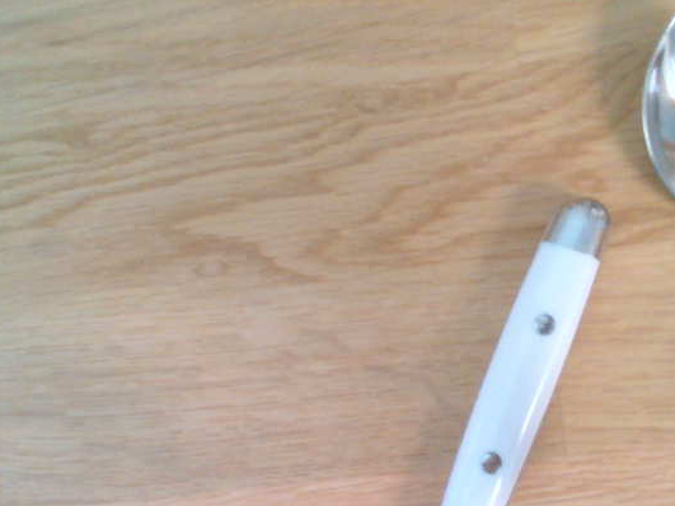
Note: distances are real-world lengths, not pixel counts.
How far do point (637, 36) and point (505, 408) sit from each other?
101mm

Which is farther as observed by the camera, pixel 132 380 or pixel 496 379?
pixel 132 380

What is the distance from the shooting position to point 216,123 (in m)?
0.208

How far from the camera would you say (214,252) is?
0.205 meters

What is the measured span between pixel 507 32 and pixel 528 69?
0.011 metres

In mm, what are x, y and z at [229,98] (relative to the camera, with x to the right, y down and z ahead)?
(-29, -41, 208)

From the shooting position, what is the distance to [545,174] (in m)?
0.197

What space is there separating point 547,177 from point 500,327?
0.040 metres

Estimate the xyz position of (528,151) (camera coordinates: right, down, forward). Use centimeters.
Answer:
(4.9, -2.6, 19.8)

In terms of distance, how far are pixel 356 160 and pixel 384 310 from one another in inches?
1.58

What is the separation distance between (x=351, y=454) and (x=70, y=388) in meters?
0.076

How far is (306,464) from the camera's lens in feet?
0.643

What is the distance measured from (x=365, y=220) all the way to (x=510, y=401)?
59 mm

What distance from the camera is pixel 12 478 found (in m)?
0.204

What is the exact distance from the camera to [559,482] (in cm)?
18.9

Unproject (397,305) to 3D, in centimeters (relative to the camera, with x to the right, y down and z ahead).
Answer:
(1.5, 1.4, 19.8)

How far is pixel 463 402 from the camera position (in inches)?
7.61

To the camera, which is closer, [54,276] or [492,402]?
[492,402]

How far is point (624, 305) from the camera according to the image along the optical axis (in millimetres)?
191

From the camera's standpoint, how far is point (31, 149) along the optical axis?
0.213m

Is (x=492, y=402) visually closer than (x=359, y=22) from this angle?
Yes
